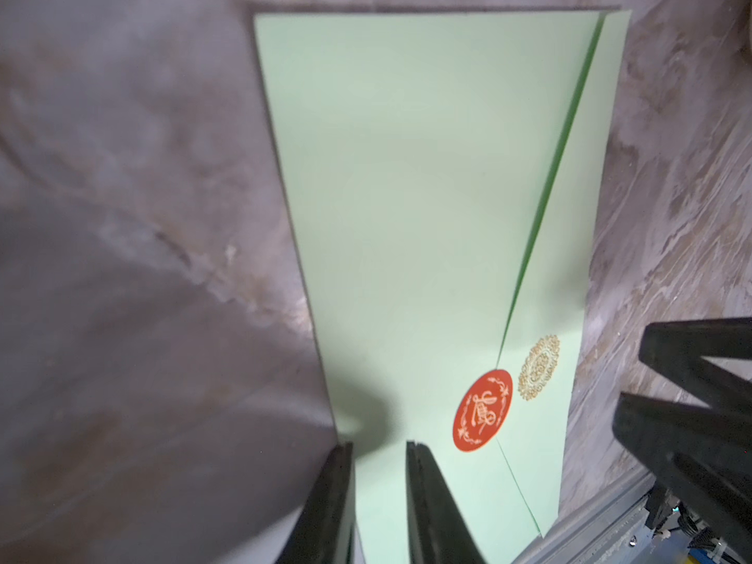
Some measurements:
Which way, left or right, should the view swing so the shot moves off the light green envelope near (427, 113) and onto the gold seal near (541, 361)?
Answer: Right.
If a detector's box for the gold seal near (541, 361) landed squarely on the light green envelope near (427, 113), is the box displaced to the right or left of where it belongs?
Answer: Left.
